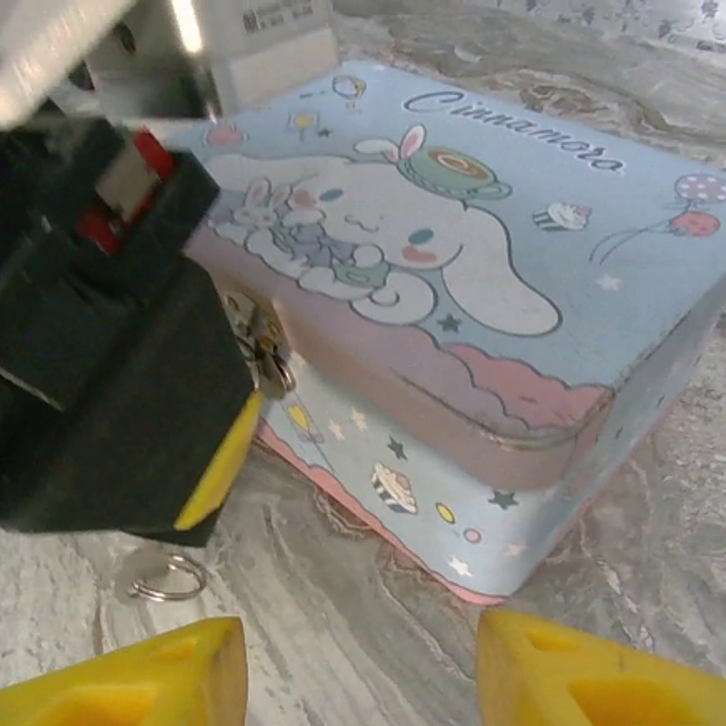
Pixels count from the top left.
How far must the jaws travel forward to reach the level of the pastel tin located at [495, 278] in millimetres?
=> 88 mm
Lateral offset, tool tip to the pastel tin in millimetres?
=> right 34 mm
